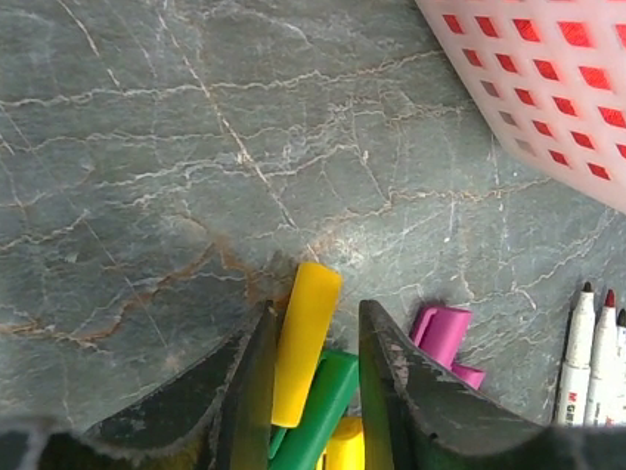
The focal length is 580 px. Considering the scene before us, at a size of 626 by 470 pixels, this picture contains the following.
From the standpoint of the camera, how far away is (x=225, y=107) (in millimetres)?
137

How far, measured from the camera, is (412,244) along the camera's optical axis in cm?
17.4

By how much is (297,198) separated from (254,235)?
15 millimetres

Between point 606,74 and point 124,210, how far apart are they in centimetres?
10.2

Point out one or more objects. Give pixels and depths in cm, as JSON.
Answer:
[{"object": "yellow cap", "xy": [306, 343], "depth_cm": 14.7}, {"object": "green cap", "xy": [315, 426], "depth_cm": 15.5}]

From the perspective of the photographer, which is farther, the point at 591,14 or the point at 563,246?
the point at 563,246

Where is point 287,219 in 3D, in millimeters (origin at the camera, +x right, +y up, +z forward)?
(-7, 4, 151)

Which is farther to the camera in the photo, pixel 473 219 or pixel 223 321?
pixel 473 219

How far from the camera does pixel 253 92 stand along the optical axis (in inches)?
5.51

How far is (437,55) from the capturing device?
0.545ft

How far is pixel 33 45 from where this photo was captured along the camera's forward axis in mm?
115

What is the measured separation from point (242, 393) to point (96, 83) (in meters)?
0.074

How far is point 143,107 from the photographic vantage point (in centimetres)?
12.8

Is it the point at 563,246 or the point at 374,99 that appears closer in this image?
the point at 374,99

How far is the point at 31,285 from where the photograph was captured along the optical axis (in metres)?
0.122

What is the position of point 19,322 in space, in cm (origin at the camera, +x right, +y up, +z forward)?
(-6.2, -1.9, 12.2)

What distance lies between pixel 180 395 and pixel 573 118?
0.328 feet

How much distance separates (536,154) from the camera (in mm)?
158
